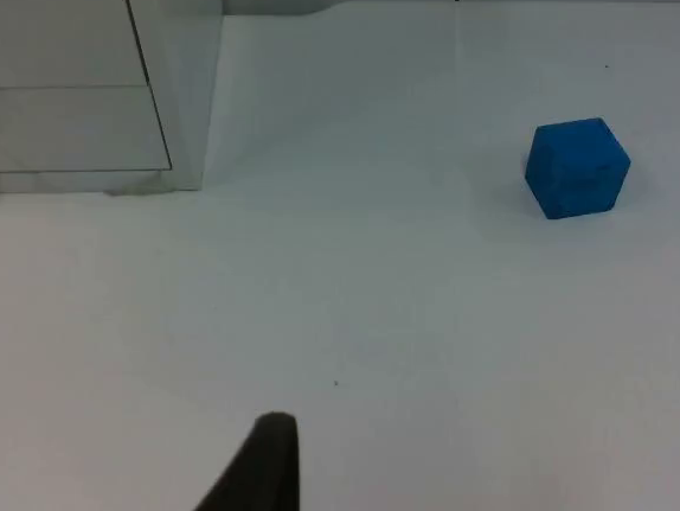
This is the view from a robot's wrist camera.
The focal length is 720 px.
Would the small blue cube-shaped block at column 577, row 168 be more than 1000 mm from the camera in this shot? No.
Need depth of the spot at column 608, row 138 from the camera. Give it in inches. About 20.4 in.
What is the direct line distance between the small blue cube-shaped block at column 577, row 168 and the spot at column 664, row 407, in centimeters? About 16.7 cm.
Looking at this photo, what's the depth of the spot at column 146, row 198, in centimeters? About 55.8 cm.
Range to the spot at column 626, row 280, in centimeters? About 50.2 cm.
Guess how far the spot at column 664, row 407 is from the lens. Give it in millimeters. About 438 mm.
